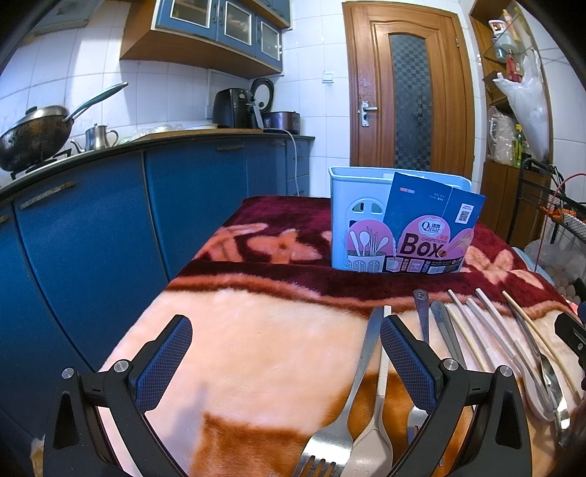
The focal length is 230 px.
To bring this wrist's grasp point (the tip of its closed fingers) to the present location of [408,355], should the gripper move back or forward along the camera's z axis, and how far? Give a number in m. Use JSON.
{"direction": "back", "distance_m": 0.055}

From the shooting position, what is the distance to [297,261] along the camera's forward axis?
29.8cm

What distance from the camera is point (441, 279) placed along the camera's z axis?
223 mm

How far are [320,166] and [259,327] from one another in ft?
5.010

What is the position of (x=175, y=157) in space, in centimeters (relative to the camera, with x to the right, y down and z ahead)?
(-33.2, -27.5, 56.5)

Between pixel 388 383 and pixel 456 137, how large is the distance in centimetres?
156.7

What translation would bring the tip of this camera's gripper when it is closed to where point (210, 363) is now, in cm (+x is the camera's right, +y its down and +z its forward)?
(-5.7, 4.7, 1.3)

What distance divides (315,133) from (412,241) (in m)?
1.469

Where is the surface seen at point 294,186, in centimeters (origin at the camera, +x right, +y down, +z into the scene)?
(4.0, -40.0, 136.6)

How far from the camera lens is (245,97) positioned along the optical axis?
39.59 inches

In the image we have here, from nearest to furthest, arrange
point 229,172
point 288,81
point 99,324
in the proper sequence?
point 99,324 < point 229,172 < point 288,81

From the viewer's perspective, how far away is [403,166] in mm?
1260

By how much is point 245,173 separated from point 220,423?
0.920 meters

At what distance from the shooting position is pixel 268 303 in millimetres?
202

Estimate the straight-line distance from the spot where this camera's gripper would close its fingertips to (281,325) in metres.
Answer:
0.055

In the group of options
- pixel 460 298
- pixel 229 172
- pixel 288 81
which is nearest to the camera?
pixel 460 298

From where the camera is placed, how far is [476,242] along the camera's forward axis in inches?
12.05

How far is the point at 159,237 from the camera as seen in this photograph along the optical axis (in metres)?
0.583

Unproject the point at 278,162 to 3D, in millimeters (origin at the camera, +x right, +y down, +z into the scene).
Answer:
(-51, -468, 1134)

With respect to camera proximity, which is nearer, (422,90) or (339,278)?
(339,278)

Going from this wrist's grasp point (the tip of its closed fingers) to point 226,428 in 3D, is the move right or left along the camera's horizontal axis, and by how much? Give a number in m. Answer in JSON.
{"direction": "left", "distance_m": 0.036}

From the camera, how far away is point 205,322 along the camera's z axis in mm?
181

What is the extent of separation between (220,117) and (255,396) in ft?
4.162

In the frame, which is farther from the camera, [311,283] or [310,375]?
[311,283]

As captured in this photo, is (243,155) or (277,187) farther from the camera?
(277,187)

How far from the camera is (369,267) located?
24.4 centimetres

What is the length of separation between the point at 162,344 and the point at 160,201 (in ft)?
1.979
